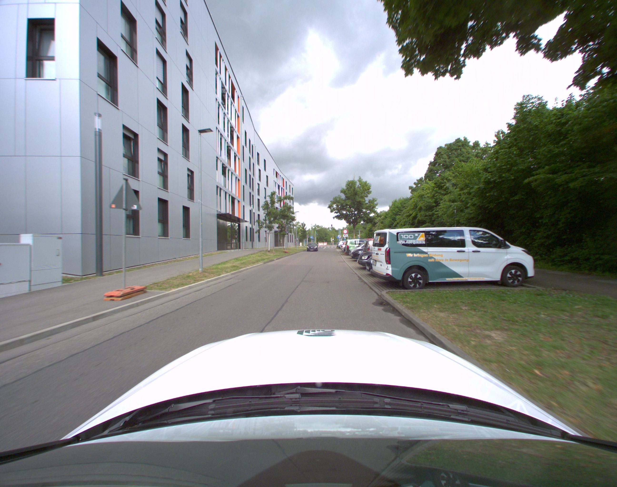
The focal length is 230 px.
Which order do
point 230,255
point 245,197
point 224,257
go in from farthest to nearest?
point 245,197 → point 230,255 → point 224,257

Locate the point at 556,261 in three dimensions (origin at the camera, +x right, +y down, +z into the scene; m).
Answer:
(11.72, 0.94, 11.09)

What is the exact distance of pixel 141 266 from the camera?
11.3 m

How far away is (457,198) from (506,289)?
477 inches

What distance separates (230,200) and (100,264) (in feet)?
62.5

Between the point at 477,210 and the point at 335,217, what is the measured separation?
54.0 ft

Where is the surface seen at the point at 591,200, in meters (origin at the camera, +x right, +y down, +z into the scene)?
(11.57, -1.72, 9.59)

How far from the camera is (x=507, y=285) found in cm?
718

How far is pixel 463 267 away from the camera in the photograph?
714 cm

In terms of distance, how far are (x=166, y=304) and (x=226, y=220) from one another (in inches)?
815

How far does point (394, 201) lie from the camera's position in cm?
4462

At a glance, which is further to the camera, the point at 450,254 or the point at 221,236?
the point at 221,236

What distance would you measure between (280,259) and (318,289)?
1209 cm

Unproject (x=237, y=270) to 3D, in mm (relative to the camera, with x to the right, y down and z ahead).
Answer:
(-3707, 1392, 11409)

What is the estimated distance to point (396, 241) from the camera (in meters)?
7.19

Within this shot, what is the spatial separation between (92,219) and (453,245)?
13011 millimetres

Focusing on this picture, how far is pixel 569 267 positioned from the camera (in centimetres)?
1015

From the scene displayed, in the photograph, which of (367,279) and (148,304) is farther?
(367,279)

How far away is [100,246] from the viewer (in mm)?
8567

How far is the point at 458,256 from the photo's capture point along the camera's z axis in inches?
281

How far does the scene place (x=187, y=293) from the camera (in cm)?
693

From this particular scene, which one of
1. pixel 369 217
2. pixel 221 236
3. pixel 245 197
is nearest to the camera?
pixel 221 236

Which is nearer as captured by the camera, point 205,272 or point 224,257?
point 205,272
